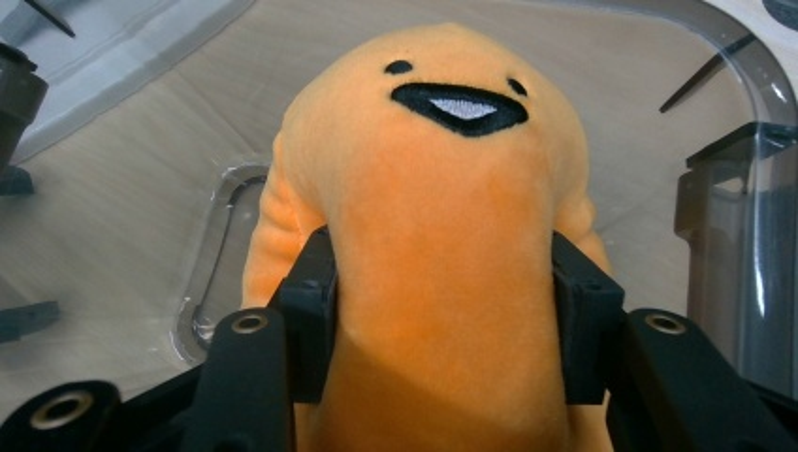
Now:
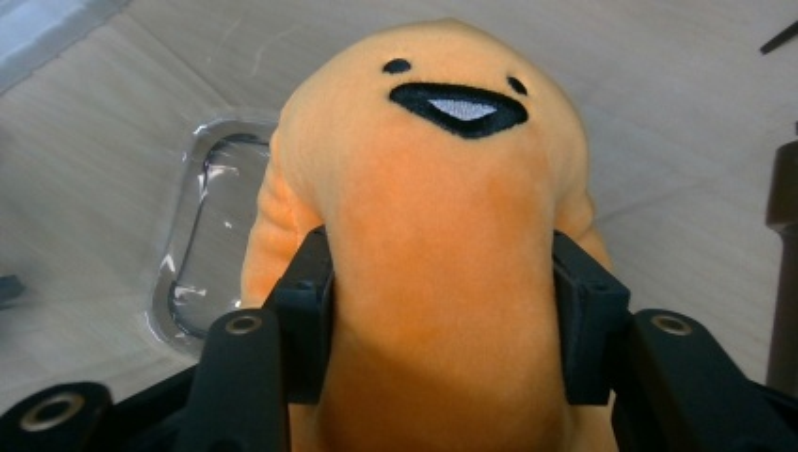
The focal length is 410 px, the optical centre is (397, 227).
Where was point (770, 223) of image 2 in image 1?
[678, 230]
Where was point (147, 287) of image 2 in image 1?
[173, 311]
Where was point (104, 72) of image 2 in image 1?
[146, 124]
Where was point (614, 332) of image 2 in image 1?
on the gripper
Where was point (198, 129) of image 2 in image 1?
[226, 171]
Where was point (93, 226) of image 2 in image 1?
[126, 257]
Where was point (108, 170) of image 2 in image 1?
[144, 207]
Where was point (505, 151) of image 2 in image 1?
moved
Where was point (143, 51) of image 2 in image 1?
[182, 107]
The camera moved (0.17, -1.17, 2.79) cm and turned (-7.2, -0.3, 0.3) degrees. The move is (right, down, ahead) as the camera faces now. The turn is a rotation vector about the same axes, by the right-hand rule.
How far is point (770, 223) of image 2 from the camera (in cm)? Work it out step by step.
Match in image 1: (678, 230)
Lens distortion: small
Without the rotation = (678, 230) rotated by (7.2, 0.3, -0.3) degrees = (683, 177)
Parallax in x = 683 - 770 = -87 px
Pixels from centre = 683 - 397 = 286 px
Depth = (focal length · move right - pixels from centre · move ahead) / parallax = (410 · 0.17 - 286 · 2.79) / (-87) = (69.7 - 797.94) / (-87) = -728.24 / (-87) = 8.4 cm
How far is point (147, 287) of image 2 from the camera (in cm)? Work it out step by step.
Match in image 1: (173, 311)
Lens distortion: small
Without the rotation = (173, 311) rotated by (7.2, 0.3, -0.3) degrees = (180, 259)
Parallax in x = 180 - 147 = 33 px
Pixels from centre = 180 - 397 = -217 px
Depth = (focal length · move right - pixels from centre · move ahead) / parallax = (410 · 0.17 - (-217) · 2.79) / 33 = (69.7 - (-605.43)) / 33 = 675.13 / 33 = 20.5 cm
